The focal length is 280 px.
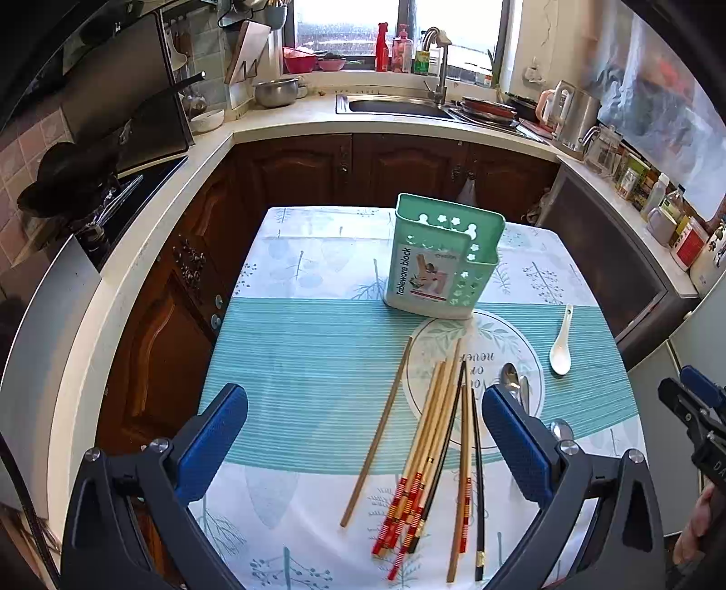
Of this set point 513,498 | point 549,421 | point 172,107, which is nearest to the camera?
point 513,498

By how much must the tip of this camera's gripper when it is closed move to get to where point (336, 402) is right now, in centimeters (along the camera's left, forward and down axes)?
(2.7, 16.1, 6.8)

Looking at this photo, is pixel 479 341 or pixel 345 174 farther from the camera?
pixel 345 174

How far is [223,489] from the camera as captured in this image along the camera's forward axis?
21.9 centimetres

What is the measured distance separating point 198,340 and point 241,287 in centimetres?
22.6

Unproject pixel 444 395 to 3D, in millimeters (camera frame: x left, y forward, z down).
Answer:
(-95, 299, 100)

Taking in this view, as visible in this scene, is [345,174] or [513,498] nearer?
[513,498]

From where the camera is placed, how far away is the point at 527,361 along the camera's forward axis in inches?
12.83

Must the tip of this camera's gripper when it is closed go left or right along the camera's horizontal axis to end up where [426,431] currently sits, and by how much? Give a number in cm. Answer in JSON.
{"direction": "right", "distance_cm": 6.9}

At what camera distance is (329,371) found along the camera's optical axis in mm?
312

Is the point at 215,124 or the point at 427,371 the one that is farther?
the point at 215,124

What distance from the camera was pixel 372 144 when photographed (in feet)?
2.276

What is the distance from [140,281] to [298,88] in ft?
3.345

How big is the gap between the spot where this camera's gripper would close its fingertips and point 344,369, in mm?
190

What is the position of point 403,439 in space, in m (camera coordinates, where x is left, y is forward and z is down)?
(-0.044, 0.268, 0.138)

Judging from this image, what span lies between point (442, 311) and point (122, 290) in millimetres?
426

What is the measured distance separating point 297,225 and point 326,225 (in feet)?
0.170

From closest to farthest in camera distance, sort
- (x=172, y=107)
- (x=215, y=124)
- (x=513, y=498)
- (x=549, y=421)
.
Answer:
(x=513, y=498) → (x=549, y=421) → (x=172, y=107) → (x=215, y=124)

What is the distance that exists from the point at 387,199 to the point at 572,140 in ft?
2.548

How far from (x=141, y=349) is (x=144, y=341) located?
0.045 ft

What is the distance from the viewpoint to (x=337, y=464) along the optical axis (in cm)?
24.9

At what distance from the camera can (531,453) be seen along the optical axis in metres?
0.066

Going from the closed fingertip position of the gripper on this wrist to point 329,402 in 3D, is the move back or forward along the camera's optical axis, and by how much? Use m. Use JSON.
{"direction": "forward", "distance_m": 0.160}

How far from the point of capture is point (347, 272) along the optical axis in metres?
0.409

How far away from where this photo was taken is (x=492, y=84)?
0.923 m

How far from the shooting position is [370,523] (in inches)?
8.35

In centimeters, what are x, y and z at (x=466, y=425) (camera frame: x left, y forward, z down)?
(-11.6, 27.5, 13.0)
